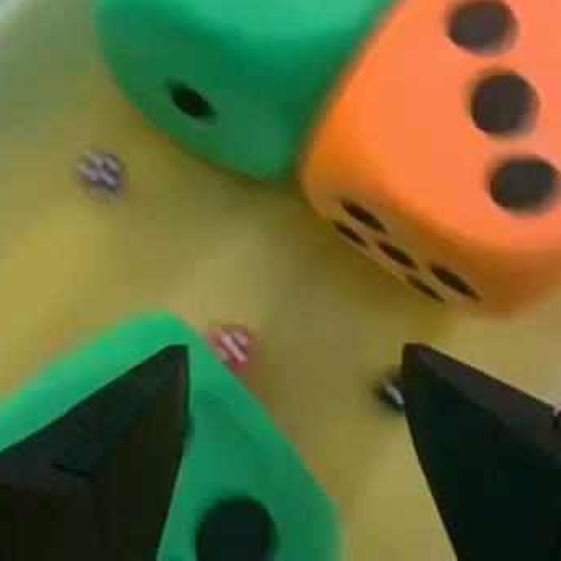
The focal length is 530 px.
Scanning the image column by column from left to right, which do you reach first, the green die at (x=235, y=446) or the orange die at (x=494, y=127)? the green die
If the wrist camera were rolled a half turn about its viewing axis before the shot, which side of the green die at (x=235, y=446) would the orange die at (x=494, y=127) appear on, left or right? left
